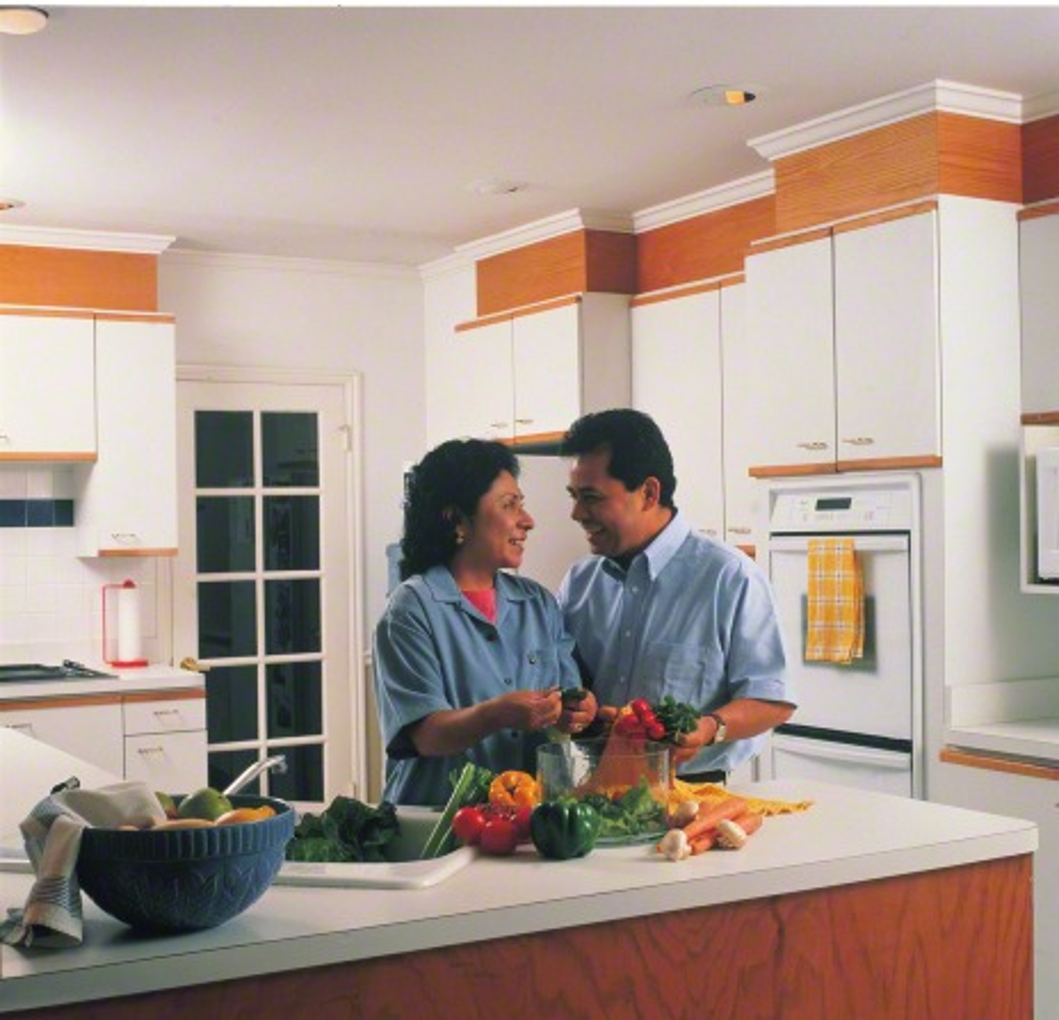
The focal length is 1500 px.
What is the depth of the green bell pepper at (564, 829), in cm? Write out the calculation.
Edge pixels: (529, 827), (599, 827)
Actual span ≈ 9.6 cm
Apparent span = 599 - 529 = 70 px
Depth = focal length * actual span / apparent span = 1500 * 9.6 / 70 = 205.7 cm
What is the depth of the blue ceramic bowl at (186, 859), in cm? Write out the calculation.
Edge pixels: (77, 881), (294, 833)
Actual span ≈ 24.6 cm
Apparent span = sqrt((294 - 77)^2 + (881 - 833)^2) = 222 px
Depth = focal length * actual span / apparent span = 1500 * 24.6 / 222 = 166.2 cm
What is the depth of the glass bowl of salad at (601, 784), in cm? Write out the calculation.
Edge pixels: (538, 787), (672, 787)
Actual span ≈ 19.1 cm
Apparent span = 672 - 538 = 134 px
Depth = focal length * actual span / apparent span = 1500 * 19.1 / 134 = 213.8 cm
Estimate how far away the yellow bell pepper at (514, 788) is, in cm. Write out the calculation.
Edge pixels: (488, 791), (540, 791)
Actual span ≈ 7.7 cm
Apparent span = 540 - 488 = 52 px
Depth = focal length * actual span / apparent span = 1500 * 7.7 / 52 = 222.1 cm
